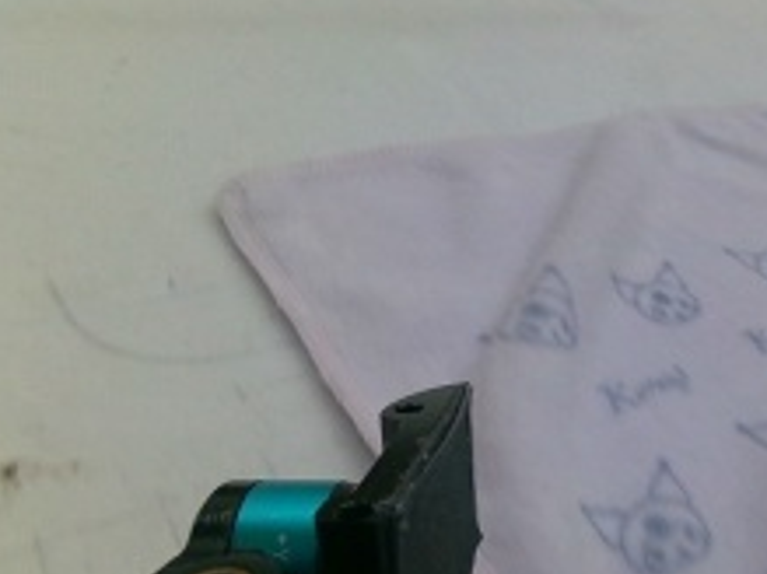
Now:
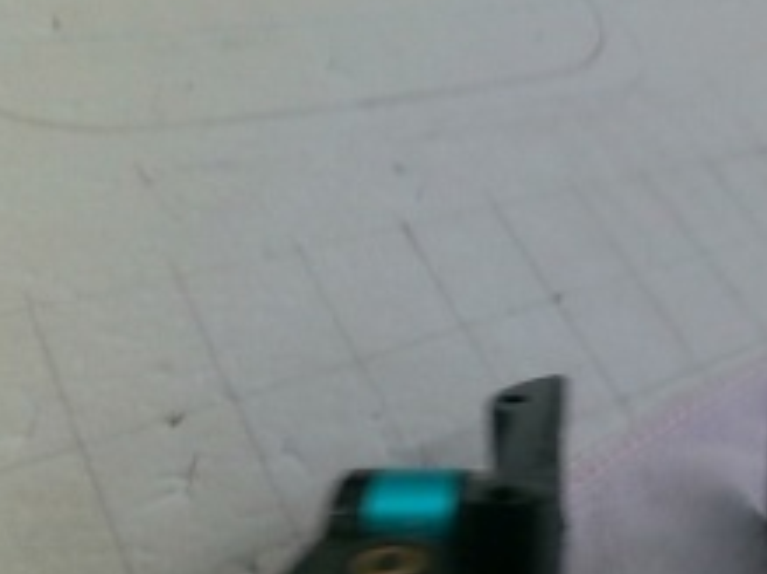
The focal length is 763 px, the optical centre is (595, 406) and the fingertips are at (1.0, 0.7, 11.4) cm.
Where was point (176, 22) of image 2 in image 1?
[258, 271]
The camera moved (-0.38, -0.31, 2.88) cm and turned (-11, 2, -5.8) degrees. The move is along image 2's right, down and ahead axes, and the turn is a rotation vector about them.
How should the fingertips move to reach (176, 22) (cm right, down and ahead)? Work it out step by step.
In image 1: (258, 271)
Lens distortion: small
Corrected for the turn = (258, 271) rotated by (11, -2, 5.8) degrees = (229, 71)
Shift in x = 229 - 176 = 53 px
Pixels from centre = 229 - 595 = -366 px
Depth = (focal length * move right - pixels from centre * move ahead) / shift = (763 * (-0.38) - (-366) * 2.88) / 53 = (-289.94 - (-1054.08)) / 53 = 764.14 / 53 = 14.4 cm
Right of the camera = (x - centre x) * depth / focal length = (176 - 595) * 14.4 / 763 = -7.9 cm
Down from the camera = (y - centre y) * depth / focal length = (22 - 406) * 14.4 / 763 = -7.2 cm
From the fingertips = (right, down, depth) - fingertips = (-7.9, -7.2, 14.4) - (1.0, 0.7, 11.4) = (-8.9, -7.9, 3.0) cm
Would closing now pinch that exact spot? no
